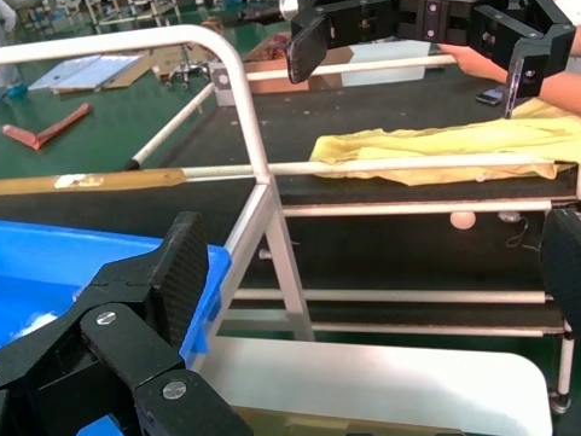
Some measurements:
Q1. For this image, is the surface at (x=436, y=162) less than 0.5 metres away from the camera? Reply YES or NO.
A1. NO.

Q2. Can you tell me whether the surface at (x=329, y=96) or the surface at (x=39, y=141) is closer to the camera?
A2. The surface at (x=329, y=96).

Q3. What depth does the camera see the surface at (x=567, y=201) at?
A3. 1.05 metres.

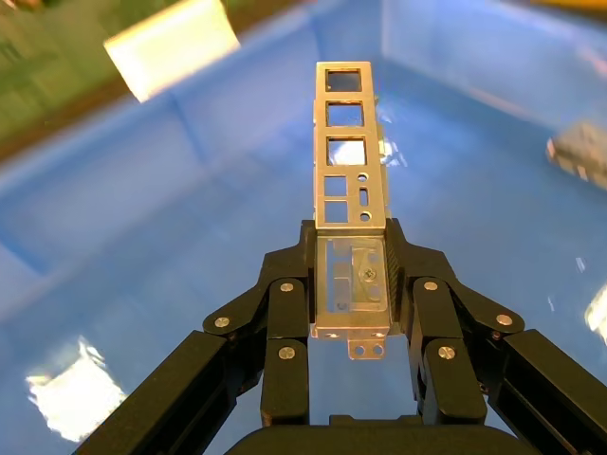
Q4. For this image, is the surface at (x=229, y=201) less than 0.2 metres away from the camera? Reply YES or NO.
A4. NO.

Q5. Can you tell me whether the surface at (x=53, y=244) or the surface at (x=148, y=69) is closer to the camera?
A5. The surface at (x=53, y=244).

Q6. What depth does the camera see the surface at (x=209, y=152) at?
A6. 0.31 metres.

